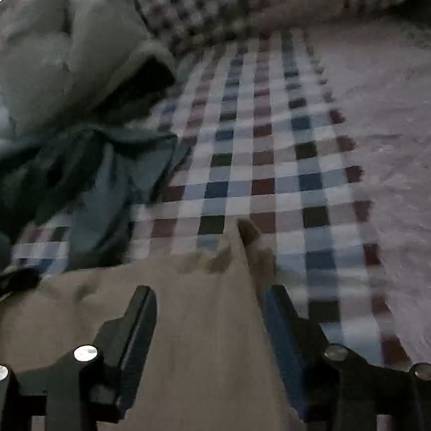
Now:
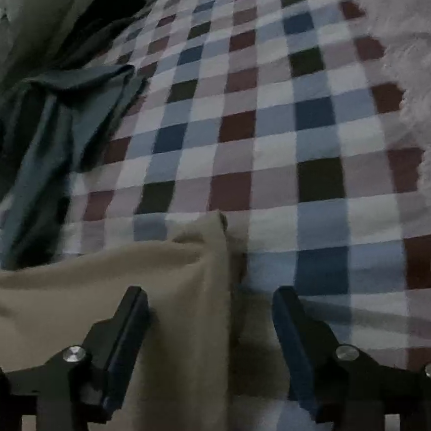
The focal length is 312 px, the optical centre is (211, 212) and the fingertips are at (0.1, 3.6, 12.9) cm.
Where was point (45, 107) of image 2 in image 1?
[106, 151]
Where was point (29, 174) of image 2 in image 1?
[105, 198]
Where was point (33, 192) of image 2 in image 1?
[114, 212]
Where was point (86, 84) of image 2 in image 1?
[142, 141]
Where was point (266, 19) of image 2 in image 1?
[278, 117]
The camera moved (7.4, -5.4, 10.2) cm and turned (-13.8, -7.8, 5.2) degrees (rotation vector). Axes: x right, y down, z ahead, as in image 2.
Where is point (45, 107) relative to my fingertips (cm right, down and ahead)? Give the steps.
Same point in image 1: (106, 151)
Lens distortion: too large to triangulate
Estimated depth ≈ 27.6 cm
Right of the camera ≈ -17.2 cm
Down from the camera ≈ -10.9 cm
From the fingertips = (right, down, depth) - fingertips = (-17.2, -10.9, 27.6) - (0.1, 3.6, 12.9) = (-17.3, -14.5, 14.7) cm
Is that point where the fingertips would close? no
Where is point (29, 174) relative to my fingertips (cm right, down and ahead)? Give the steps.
Same point in image 1: (105, 198)
Lens distortion: too large to triangulate
Estimated depth ≈ 22.0 cm
Right of the camera ≈ -14.8 cm
Down from the camera ≈ -3.1 cm
From the fingertips = (right, down, depth) - fingertips = (-14.8, -3.1, 22.0) - (0.1, 3.6, 12.9) = (-14.9, -6.7, 9.1) cm
Is that point where the fingertips would close? no
